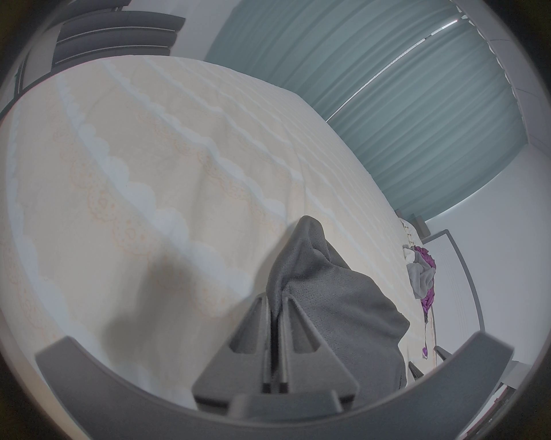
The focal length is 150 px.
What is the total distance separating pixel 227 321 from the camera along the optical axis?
73 millimetres

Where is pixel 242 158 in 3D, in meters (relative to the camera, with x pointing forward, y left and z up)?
(0.146, 0.034, 0.064)

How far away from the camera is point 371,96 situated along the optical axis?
3.097 ft

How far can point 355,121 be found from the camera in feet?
3.72

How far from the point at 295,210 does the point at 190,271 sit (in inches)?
4.57

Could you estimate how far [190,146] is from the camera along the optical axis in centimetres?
11.0

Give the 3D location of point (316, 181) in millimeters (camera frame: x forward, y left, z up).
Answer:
(238, -69, 65)

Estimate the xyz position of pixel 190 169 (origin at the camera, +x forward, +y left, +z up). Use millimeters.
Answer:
(101, 64, 38)

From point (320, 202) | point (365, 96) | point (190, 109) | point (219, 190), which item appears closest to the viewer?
point (219, 190)

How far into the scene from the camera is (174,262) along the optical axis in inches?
2.73

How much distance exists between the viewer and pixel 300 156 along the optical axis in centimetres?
24.7

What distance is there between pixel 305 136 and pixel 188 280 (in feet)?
1.27

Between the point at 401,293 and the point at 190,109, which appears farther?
the point at 401,293

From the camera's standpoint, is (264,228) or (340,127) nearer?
(264,228)

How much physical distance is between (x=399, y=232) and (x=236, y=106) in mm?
1014

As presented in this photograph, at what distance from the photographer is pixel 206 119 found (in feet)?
0.46

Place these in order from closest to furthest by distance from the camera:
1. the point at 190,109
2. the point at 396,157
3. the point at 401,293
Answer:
the point at 190,109 → the point at 401,293 → the point at 396,157

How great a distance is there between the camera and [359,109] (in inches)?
41.55

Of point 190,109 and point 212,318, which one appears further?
point 190,109

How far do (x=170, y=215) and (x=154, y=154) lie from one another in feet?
0.17

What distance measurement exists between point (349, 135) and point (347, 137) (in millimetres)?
25

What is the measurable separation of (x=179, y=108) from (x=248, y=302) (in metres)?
0.20

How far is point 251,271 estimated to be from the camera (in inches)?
3.86
